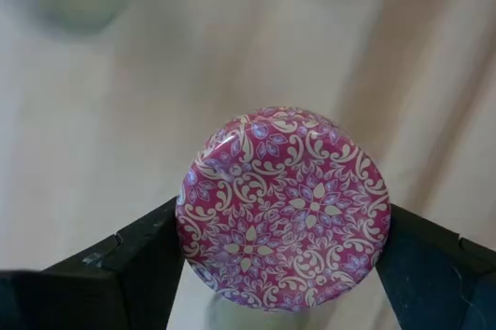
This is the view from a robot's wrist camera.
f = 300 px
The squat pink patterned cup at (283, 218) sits 2.7cm from the gripper's fingertips.
